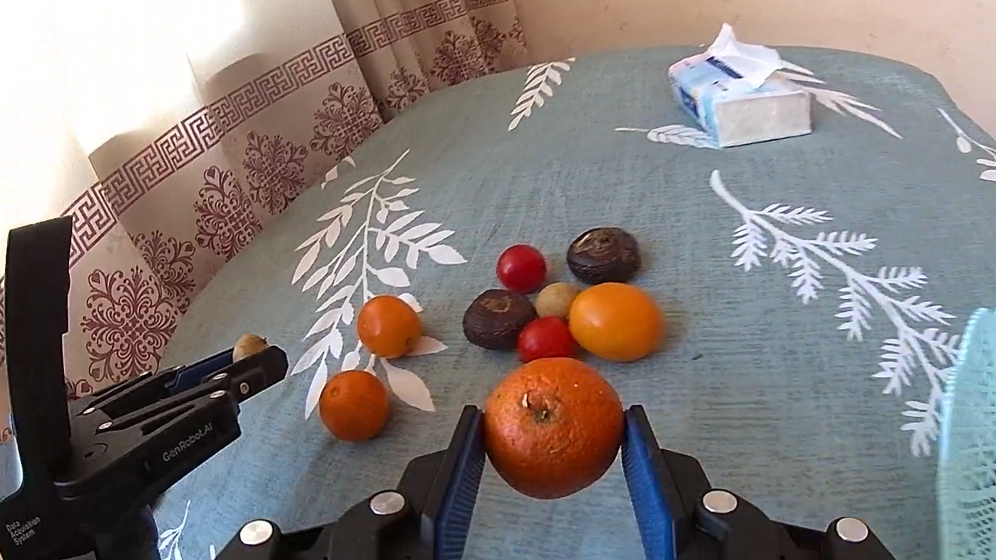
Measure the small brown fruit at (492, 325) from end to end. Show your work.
Actual size ≈ 3.6 cm
Opposite edges: (478, 345), (516, 292)
Apparent size = √((516 - 478)² + (345 - 292)²) = 65 px
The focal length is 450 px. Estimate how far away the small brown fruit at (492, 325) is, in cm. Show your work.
Distance from the camera = focal length × actual size / apparent size = 450 × 3.6 / 65 = 24.9 cm
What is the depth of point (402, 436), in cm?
21.5
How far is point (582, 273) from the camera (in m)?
0.252
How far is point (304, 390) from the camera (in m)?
0.257
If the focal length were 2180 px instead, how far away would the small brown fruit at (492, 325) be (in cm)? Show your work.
Distance from the camera = focal length × actual size / apparent size = 2180 × 3.6 / 65 = 120.7 cm
